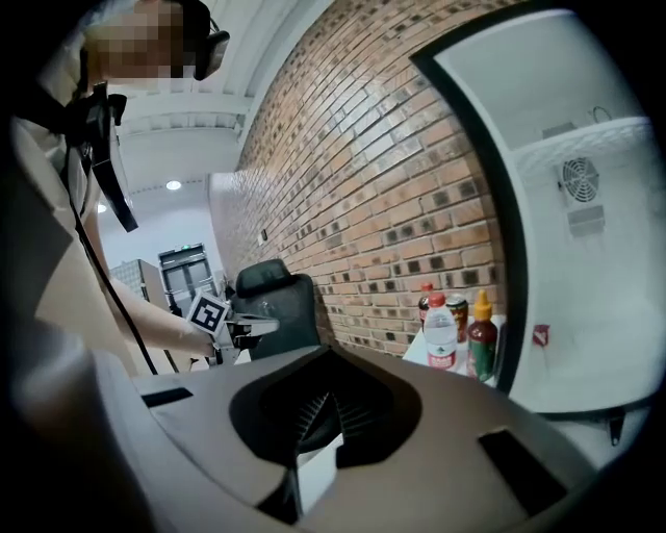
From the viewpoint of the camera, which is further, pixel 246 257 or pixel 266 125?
pixel 246 257

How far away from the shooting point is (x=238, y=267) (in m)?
2.70

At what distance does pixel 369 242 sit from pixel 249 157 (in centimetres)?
149.4

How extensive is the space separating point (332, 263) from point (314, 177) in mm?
440

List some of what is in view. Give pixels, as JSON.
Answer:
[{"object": "white fridge door", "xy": [584, 260]}]

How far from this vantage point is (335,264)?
0.77 metres

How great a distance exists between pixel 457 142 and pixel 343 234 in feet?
1.71

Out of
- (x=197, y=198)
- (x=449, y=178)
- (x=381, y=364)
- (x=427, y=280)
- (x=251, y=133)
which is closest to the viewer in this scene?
(x=381, y=364)

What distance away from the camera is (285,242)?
3.566 ft

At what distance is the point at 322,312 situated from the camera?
0.98 metres

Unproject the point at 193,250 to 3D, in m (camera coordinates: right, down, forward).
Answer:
(-4.500, -0.453, 4.171)

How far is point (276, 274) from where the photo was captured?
852mm

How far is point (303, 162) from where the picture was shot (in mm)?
740

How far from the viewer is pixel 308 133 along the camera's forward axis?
65.3 centimetres

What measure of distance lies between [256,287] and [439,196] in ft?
3.09

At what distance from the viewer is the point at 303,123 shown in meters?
0.66

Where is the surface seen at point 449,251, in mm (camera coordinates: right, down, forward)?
(347, -37, 393)

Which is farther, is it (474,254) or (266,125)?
(266,125)
